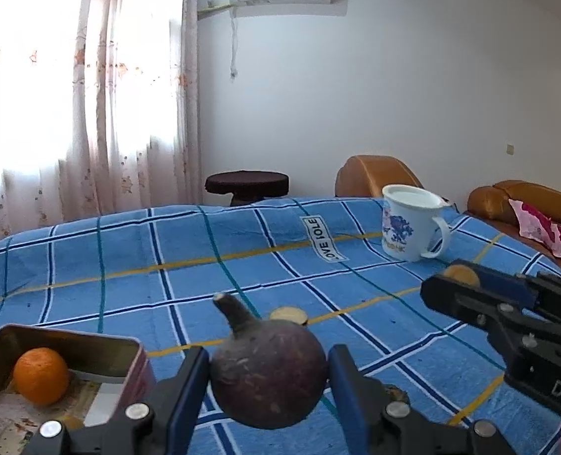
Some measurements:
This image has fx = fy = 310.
The distance from the camera to pixel column 154, row 407 comes out to 0.071 m.
The camera sees pixel column 340, row 330 at a depth of 0.264 m.
The direct distance between pixel column 183, row 426 and pixel column 340, row 330 works out to 0.215 m.
Measured from the camera, pixel column 47, row 322 is 0.246 m away.
